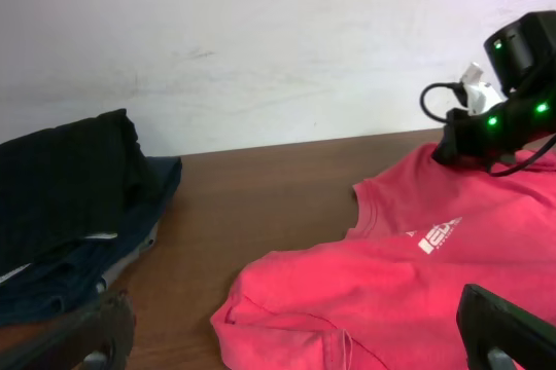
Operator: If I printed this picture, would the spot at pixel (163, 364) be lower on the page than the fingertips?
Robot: yes
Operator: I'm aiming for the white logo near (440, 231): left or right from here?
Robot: right
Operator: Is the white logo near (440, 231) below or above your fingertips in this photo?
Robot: above
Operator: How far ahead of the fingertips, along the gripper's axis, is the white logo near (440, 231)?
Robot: approximately 252 mm
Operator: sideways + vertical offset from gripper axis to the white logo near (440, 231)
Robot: right: 163 mm and down: 145 mm
